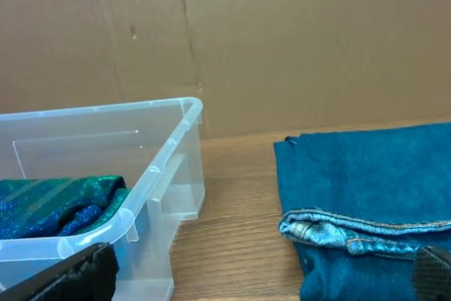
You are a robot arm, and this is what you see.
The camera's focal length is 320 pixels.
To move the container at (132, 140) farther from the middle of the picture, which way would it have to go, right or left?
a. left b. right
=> a. left
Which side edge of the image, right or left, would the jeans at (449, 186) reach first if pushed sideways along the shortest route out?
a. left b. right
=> b. right
